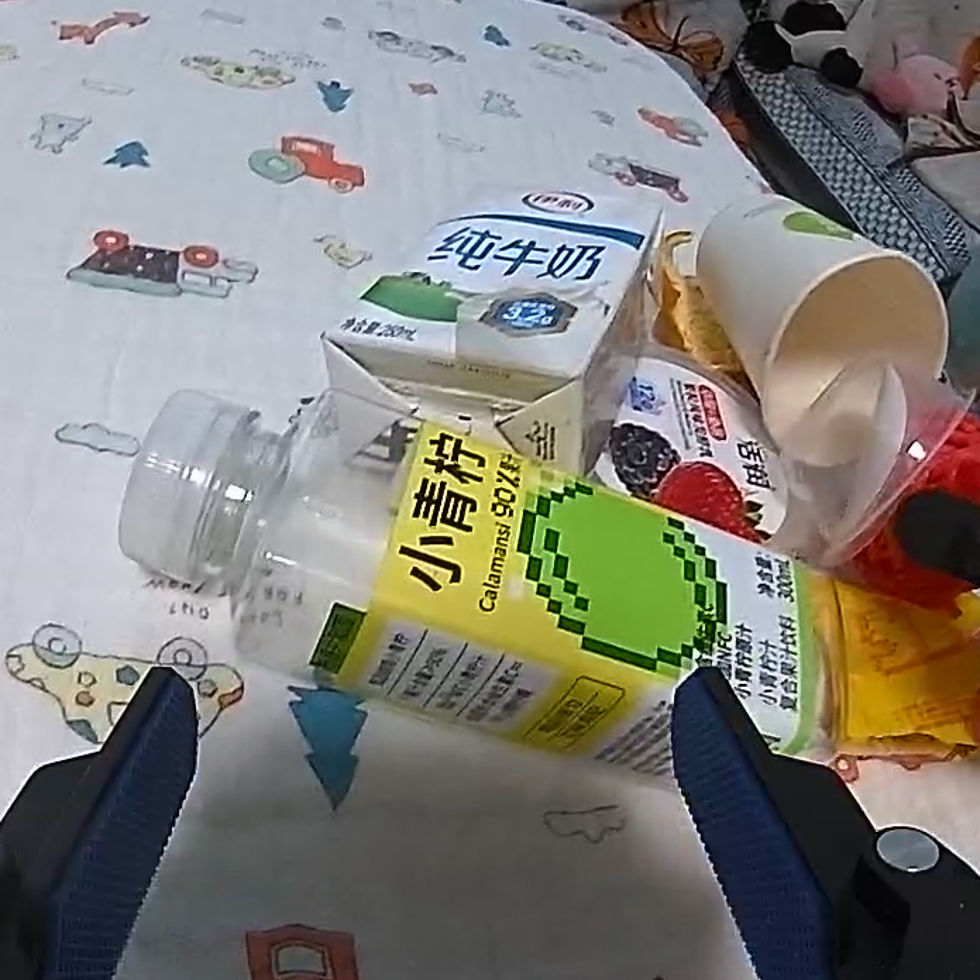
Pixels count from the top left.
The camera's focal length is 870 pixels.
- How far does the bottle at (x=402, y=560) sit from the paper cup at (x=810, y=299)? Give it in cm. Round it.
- Approximately 15 cm.
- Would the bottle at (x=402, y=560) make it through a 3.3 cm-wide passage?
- No.
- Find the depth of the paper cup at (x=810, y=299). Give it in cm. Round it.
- Approximately 23 cm.
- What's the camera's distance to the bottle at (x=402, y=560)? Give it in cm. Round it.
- Approximately 16 cm.
